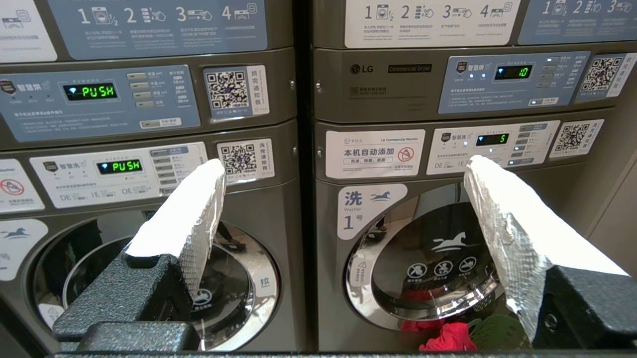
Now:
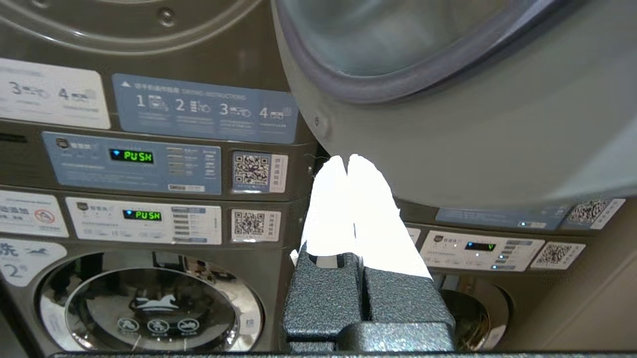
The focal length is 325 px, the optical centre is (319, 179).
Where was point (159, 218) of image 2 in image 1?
[139, 167]
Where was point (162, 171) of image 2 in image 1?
[130, 105]
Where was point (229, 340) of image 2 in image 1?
[248, 308]
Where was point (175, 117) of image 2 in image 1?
[129, 33]
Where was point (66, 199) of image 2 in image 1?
[31, 160]
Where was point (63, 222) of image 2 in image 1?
[35, 190]
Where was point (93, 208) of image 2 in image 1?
[63, 166]
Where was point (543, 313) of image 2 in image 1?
[570, 214]
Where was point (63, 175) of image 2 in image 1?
[20, 129]
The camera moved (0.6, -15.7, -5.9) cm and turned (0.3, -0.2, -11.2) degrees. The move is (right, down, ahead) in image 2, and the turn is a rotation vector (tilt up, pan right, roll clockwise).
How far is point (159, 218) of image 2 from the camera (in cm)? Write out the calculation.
Same point in image 1: (139, 167)
Lens distortion: small
With the camera's turn undone = (139, 167) rotated by (-0.3, 0.2, 11.2) degrees = (146, 134)
Shift in y = 134 - 218 = -84 px
Pixels from centre = 134 - 179 = -45 px
Depth = (focal length · move down - pixels from centre · move ahead) / shift = (325 · (-15.7) - (-45) · (-5.9)) / (-84) = (-5102.5 - 265.5) / (-84) = -5368 / (-84) = 63.9 cm
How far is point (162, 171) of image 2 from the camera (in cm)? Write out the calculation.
Same point in image 1: (130, 105)
Lens distortion: small
With the camera's turn undone = (130, 105) rotated by (-0.3, 0.2, 11.2) degrees = (150, 72)
Shift in y = 72 - 171 = -99 px
Pixels from centre = 72 - 179 = -107 px
Depth = (focal length · move down - pixels from centre · move ahead) / shift = (325 · (-15.7) - (-107) · (-5.9)) / (-99) = (-5102.5 - 631.3) / (-99) = -5733.8 / (-99) = 57.9 cm
